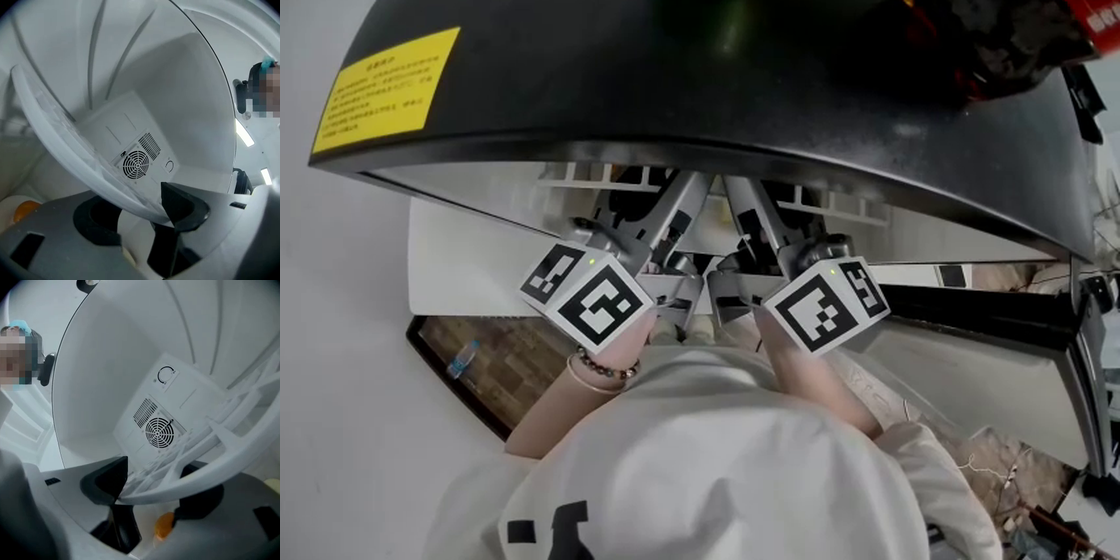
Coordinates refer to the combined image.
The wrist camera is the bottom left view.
Where along the depth axis is the round fan grille at (159,432), counting from the camera?
202 mm
Tell me which of pixel (141,454) and pixel (160,424) sits nearer to the lens.
pixel (160,424)
Would you say pixel (147,461) or pixel (204,348) is farther from the camera?
pixel (147,461)
If you stretched a string from the round fan grille at (159,432) straight to pixel (169,363), how long would it be?
177 mm
the camera and pixel (143,366) more than 110 mm apart?
yes
Now find how far pixel (199,409) is from pixel (147,461).
211 mm
